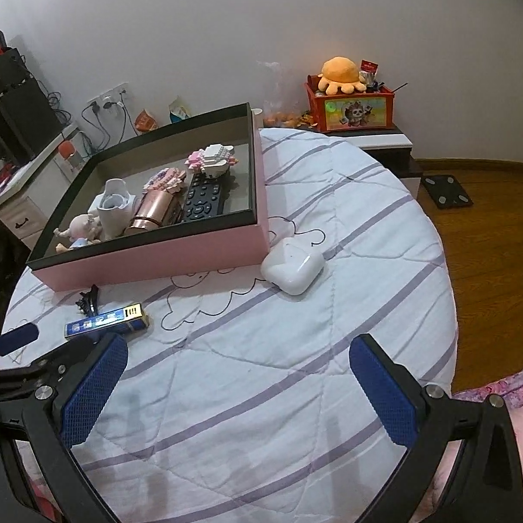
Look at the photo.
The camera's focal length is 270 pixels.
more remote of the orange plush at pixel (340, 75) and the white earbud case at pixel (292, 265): the orange plush
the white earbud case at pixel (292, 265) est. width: 1.7 inches
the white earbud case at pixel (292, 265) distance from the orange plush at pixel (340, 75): 36.6 inches
